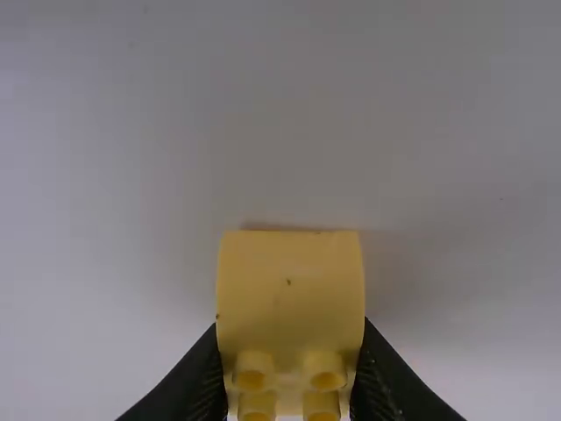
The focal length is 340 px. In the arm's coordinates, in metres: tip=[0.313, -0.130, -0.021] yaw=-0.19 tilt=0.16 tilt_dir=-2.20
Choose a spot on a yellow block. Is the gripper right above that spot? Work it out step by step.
Yellow block: at (289, 294)
Spot straight below the gripper: (289, 338)
Offset right in the image ~ 0.001 m
Offset up in the image ~ 0.027 m
Image right, in the arm's axes = (cos(yaw), sin(yaw)) = (cos(-0.19), sin(-0.19)) = (0.982, -0.189)
Image up, in the arm's axes = (-sin(yaw), cos(yaw)) = (0.189, 0.982)
Move = offset right * image right + offset up * image up = 0.001 * (0.982, -0.189) + 0.027 * (0.189, 0.982) = (0.006, 0.026) m
New position = tip + move = (0.313, -0.130) + (0.006, 0.026) = (0.319, -0.104) m
Distance to move = sqrt(0.006**2 + 0.026**2) = 0.027 m
Lined up (within 0.02 m)? 0.027 >= 0.02, so no
